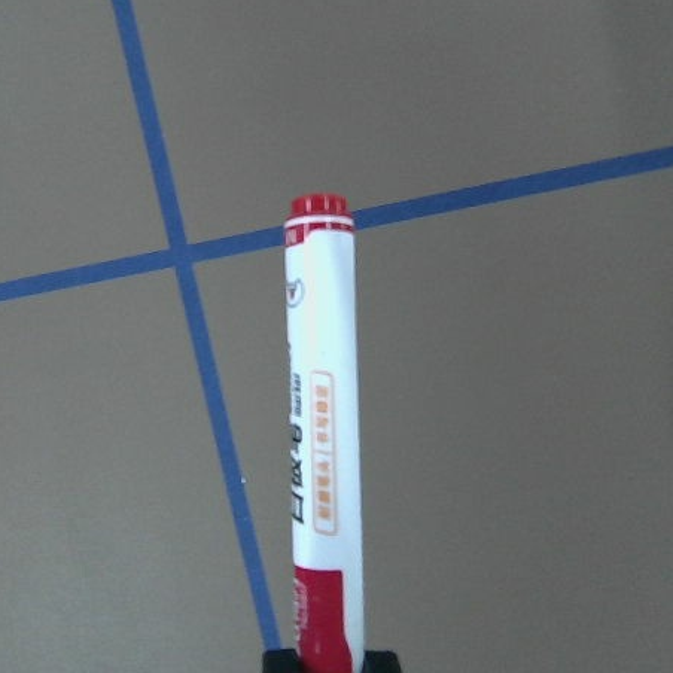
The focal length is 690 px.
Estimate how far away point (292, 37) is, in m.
0.34
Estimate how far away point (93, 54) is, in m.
0.35
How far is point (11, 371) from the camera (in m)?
0.38
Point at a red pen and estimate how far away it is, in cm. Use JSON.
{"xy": [320, 450], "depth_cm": 13.7}
